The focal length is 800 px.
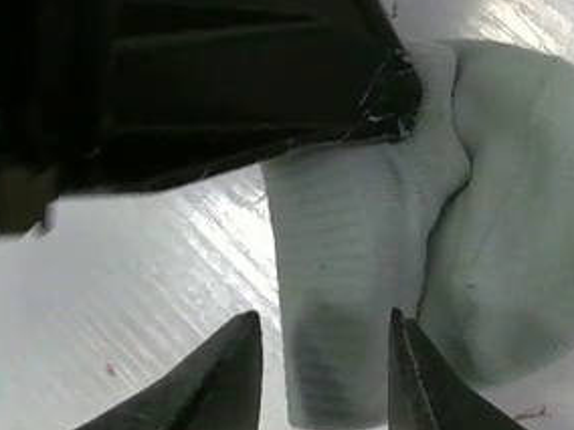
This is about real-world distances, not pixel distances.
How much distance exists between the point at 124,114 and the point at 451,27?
9.3 cm

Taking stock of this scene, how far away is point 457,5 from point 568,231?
2.40 inches

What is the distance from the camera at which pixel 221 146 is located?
13.0cm

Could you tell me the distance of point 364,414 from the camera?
0.163m

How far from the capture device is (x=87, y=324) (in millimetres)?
213

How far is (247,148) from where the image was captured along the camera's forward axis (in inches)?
5.29

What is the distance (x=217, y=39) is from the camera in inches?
4.78

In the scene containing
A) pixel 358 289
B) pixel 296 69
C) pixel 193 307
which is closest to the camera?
pixel 296 69

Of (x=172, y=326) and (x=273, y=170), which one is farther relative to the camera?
(x=172, y=326)

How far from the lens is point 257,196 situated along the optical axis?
0.196 meters

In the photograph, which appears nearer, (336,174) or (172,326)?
(336,174)

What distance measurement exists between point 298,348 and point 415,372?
0.055 metres

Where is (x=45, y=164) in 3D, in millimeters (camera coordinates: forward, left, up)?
(96, 28, 6)

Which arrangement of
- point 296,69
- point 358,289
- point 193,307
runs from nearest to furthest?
point 296,69 → point 358,289 → point 193,307

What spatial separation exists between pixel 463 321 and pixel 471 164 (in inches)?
1.30

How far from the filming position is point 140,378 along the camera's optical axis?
20.8 centimetres

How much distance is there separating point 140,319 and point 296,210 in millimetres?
67

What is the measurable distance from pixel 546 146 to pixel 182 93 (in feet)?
0.238

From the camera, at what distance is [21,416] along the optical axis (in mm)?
221

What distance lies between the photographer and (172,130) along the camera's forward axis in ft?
0.401

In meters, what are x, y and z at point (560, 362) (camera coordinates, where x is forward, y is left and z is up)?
(0.172, -0.061, -0.033)

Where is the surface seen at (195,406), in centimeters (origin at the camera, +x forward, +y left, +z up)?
(10.0, 1.1, -2.4)

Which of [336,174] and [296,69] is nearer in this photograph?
[296,69]
